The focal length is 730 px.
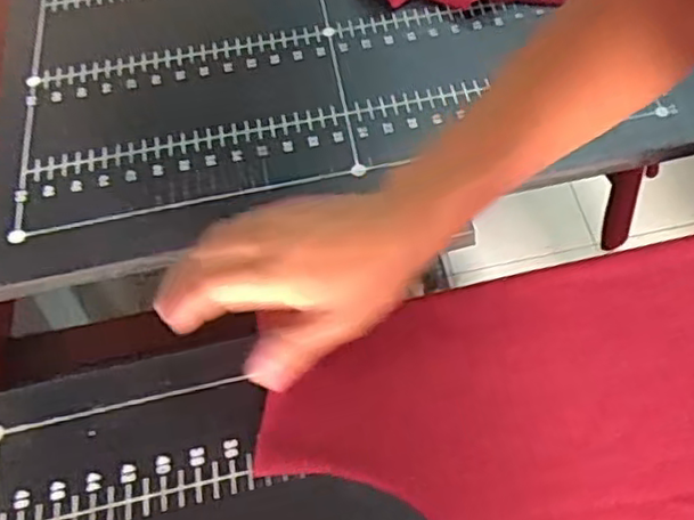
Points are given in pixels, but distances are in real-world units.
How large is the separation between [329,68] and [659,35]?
0.312 meters

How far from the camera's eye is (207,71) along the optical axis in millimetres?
641

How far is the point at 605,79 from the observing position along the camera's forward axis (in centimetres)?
40.3

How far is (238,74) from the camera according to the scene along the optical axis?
638 mm

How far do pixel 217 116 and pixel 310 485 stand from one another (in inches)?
12.32

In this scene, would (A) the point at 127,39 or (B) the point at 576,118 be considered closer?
(B) the point at 576,118

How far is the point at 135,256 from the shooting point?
549 mm

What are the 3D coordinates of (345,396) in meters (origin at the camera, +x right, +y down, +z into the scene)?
(0.002, 0.082, 0.460)

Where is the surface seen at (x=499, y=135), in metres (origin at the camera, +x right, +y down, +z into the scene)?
(0.093, -0.076, 0.428)

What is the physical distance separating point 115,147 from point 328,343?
0.277m

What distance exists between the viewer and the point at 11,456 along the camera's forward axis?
48.4cm

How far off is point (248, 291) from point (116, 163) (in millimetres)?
226

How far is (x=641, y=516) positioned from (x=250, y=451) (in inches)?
9.11

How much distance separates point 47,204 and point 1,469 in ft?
0.649

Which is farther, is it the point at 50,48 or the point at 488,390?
the point at 50,48

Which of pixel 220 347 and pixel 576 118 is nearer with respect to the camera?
pixel 576 118

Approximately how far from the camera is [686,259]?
0.483m

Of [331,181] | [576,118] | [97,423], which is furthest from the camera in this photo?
[331,181]

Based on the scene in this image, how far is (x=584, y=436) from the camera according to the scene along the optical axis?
1.429 ft

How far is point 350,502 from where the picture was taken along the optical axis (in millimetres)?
433

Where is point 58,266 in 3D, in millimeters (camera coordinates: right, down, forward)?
(-200, 1, 558)

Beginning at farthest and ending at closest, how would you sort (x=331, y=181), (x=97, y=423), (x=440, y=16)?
(x=440, y=16), (x=331, y=181), (x=97, y=423)

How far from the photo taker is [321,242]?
0.438 meters
